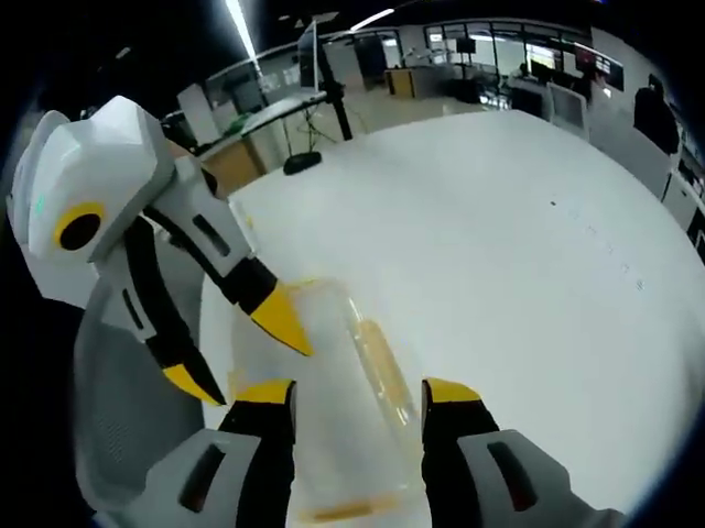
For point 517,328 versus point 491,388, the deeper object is point 517,328.
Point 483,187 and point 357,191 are 22.0 centimetres apart.
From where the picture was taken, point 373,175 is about 42.1 centimetres away.
